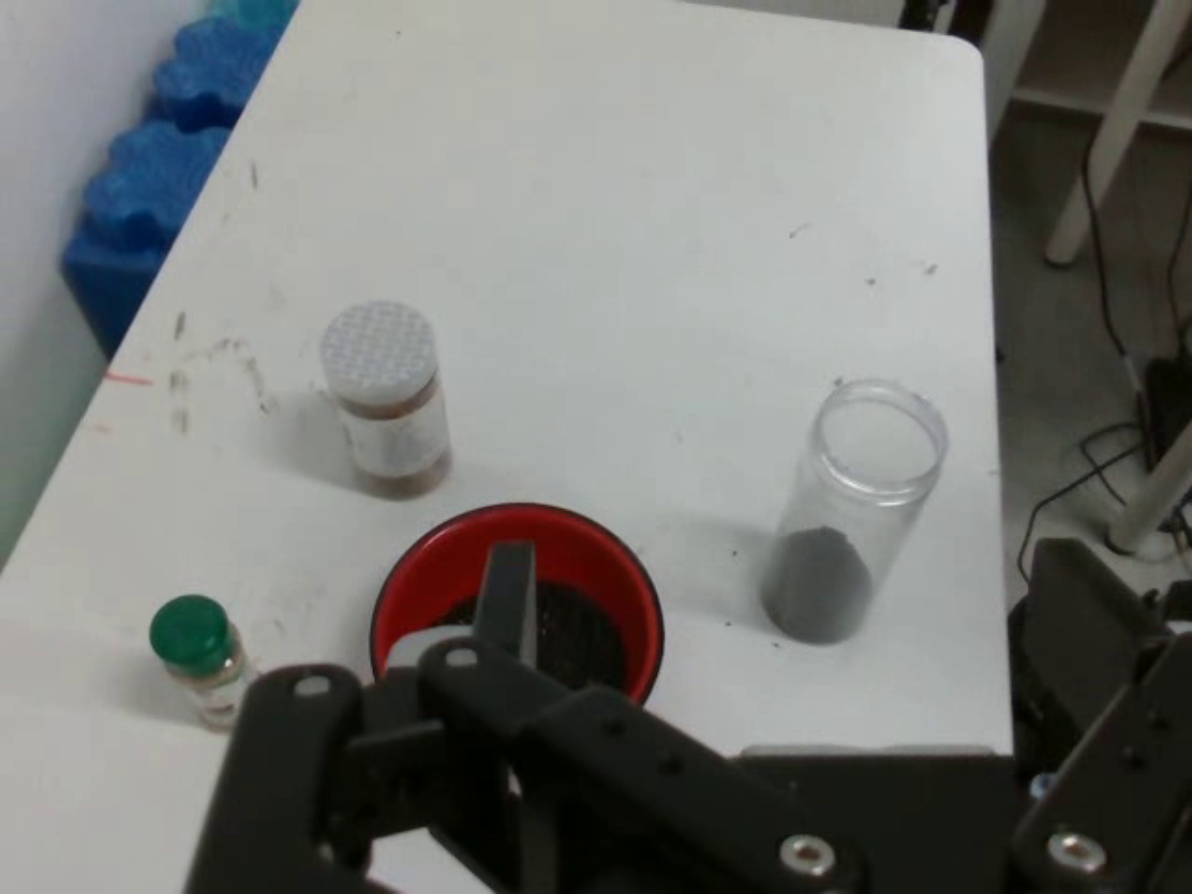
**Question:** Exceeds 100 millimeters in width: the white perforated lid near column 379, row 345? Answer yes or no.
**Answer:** No

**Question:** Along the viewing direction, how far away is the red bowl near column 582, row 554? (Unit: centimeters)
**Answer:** The red bowl near column 582, row 554 sits about 65.0 centimeters away.

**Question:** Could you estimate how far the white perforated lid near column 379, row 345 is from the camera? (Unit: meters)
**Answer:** Estimated at 0.638 meters.

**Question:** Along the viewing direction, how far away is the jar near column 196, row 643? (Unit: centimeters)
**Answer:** 55.0 centimeters from the camera.

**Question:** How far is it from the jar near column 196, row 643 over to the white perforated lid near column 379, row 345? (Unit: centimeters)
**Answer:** Around 19.0 centimeters, point to point.

